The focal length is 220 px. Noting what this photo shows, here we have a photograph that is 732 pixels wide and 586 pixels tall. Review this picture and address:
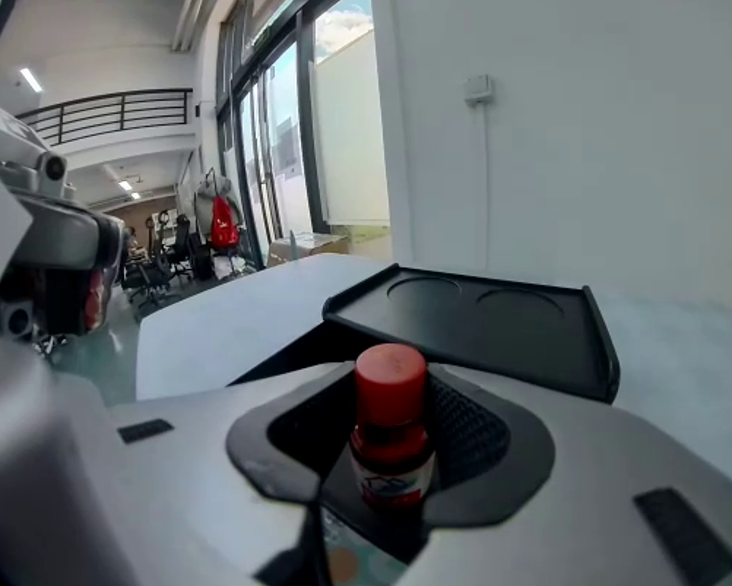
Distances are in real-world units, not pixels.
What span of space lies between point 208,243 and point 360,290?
10.561 ft

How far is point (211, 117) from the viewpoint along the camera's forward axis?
104.43 inches

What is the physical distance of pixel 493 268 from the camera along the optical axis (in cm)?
65.1

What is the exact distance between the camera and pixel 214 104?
2.584 metres

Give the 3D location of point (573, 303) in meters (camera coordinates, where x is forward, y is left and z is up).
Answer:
(0.161, -0.200, -0.017)

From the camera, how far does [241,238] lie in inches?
115.11

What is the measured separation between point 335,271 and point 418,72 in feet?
2.412

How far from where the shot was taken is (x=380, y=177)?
1.199 metres

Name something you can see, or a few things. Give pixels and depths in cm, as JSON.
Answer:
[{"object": "bottle", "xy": [392, 437], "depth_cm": 9.6}]

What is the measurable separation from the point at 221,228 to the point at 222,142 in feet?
6.017

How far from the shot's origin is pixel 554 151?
1.265ft

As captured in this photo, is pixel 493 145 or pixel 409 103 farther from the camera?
pixel 409 103

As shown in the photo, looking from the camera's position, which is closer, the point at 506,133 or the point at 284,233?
the point at 506,133

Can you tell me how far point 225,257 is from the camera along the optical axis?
2666 millimetres

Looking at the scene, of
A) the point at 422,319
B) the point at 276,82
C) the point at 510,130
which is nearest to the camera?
the point at 422,319

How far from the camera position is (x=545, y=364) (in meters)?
0.117

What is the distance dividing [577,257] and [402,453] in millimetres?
703

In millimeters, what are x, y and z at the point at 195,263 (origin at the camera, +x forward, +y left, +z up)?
(3317, 2915, 410)
